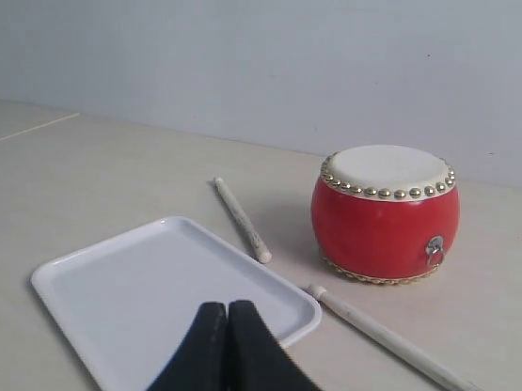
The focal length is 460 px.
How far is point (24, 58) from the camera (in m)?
1.130
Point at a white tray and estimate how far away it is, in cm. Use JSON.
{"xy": [159, 295], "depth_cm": 46.0}
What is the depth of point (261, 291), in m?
0.456
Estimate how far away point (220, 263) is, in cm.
50.2
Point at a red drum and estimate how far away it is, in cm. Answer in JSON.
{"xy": [384, 213], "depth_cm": 41.0}
